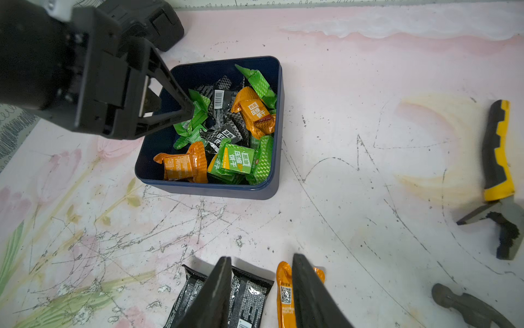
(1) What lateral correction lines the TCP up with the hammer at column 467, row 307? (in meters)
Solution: I'd say 0.188m to the right.
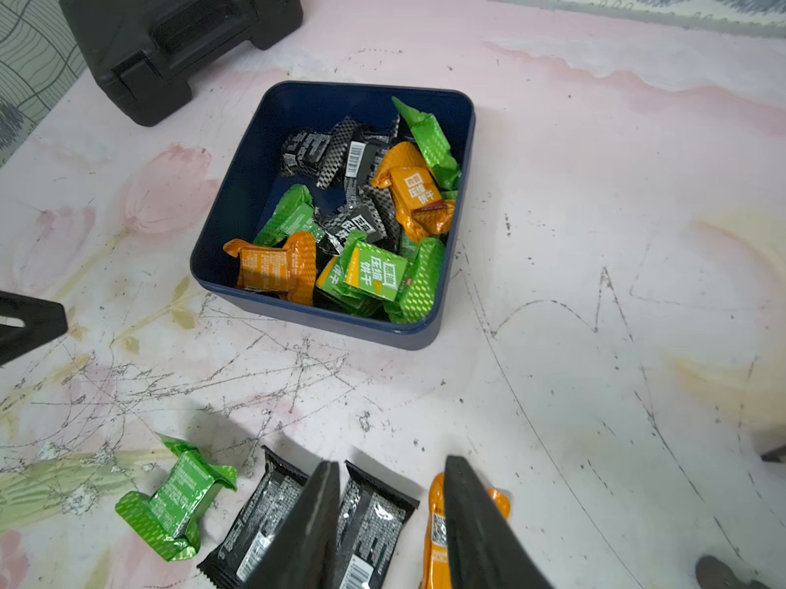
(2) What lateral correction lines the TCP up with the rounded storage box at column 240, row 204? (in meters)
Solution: I'd say 0.127m to the left.
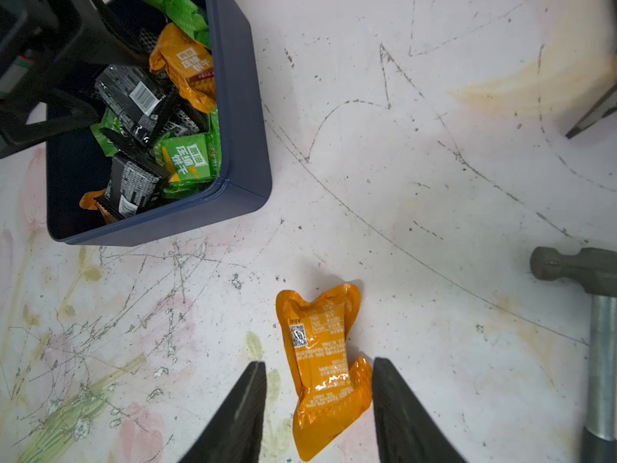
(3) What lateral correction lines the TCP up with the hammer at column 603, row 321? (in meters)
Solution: I'd say 0.148m to the right.
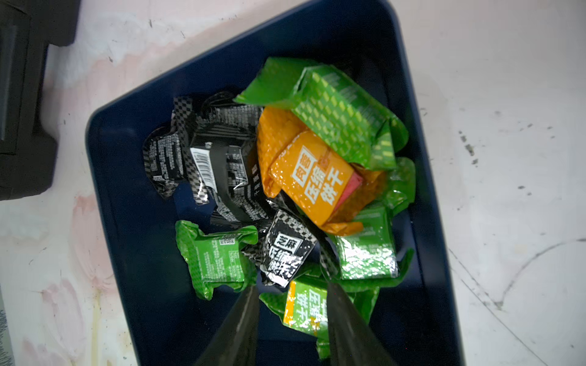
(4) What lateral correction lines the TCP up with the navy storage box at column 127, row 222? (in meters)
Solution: I'd say 0.115m to the left.
